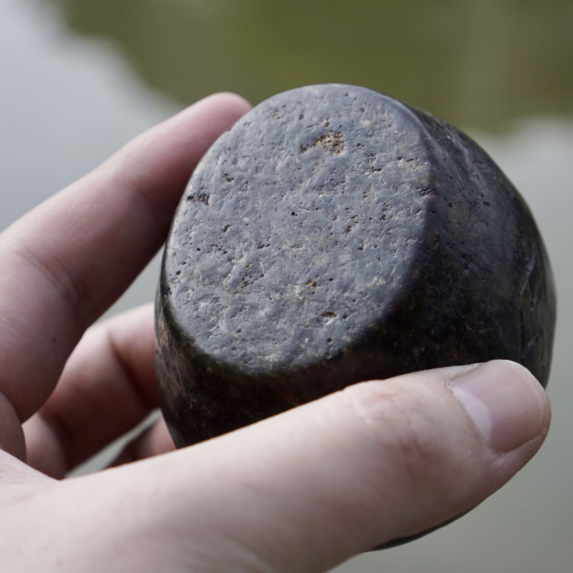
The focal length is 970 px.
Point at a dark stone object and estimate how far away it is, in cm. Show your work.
Position in the image: (342, 262)
Opposite edges: (158, 313), (525, 207)
Apparent size = √((525 − 158)² + (313 − 207)²) = 382 px
Physical size ≈ 7.3 cm
Distance from the camera = focal length × physical size ÷ apparent size = 970 × 7.3 ÷ 382 = 18.5 cm
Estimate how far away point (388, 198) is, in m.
0.18
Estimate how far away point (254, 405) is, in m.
0.18
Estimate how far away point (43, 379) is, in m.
0.22
